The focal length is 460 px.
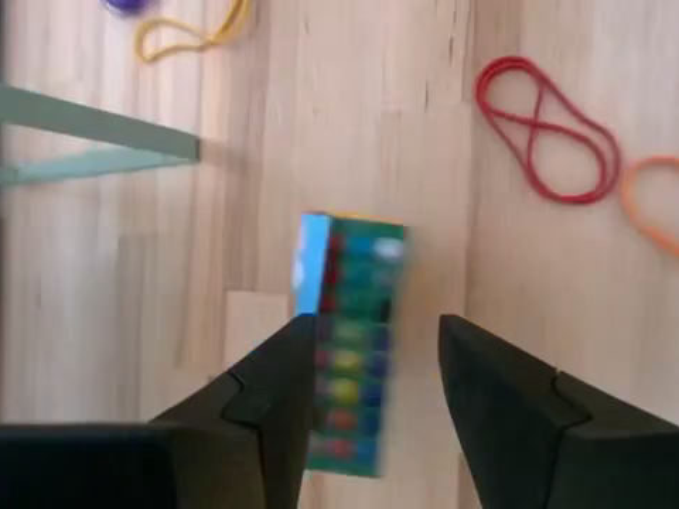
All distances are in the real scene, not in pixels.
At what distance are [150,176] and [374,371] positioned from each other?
0.232 meters

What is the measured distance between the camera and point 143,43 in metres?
0.301

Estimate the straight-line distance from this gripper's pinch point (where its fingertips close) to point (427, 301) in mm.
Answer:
104

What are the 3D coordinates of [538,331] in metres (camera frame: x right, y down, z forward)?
(0.082, 0.032, 0.188)

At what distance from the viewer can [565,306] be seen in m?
0.183

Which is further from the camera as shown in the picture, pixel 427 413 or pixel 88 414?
pixel 88 414

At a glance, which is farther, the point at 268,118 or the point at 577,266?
the point at 268,118

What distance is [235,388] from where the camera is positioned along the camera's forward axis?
69 millimetres

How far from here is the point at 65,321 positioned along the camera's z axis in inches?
13.09

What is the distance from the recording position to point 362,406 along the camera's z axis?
0.401 ft

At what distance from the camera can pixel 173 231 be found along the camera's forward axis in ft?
0.932

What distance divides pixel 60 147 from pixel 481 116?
0.305 m

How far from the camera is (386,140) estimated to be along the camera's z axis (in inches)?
8.69

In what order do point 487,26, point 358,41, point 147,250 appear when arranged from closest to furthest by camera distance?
point 487,26 < point 358,41 < point 147,250

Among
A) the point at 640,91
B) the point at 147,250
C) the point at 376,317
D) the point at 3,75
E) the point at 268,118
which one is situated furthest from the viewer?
the point at 3,75

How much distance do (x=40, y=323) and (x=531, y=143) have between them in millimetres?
360

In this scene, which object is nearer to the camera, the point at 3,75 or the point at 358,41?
the point at 358,41

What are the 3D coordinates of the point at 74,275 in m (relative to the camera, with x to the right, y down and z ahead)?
(-0.192, 0.015, 0.329)

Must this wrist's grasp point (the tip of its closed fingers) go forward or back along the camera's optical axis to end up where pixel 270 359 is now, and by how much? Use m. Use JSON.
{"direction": "back", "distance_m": 0.030}

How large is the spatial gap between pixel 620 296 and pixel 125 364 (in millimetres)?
286

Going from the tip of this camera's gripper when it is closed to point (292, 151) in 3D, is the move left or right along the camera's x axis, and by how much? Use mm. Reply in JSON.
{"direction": "left", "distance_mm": 35}

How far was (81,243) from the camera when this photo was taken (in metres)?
0.326

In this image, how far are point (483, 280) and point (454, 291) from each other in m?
0.013

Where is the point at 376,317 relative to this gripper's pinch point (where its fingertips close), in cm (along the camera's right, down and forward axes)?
(0.0, -0.3, 1.3)

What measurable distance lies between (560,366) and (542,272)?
39 millimetres

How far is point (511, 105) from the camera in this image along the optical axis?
19.5 cm

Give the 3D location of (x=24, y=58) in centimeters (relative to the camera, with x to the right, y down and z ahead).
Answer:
(-25.3, -15.8, 36.6)
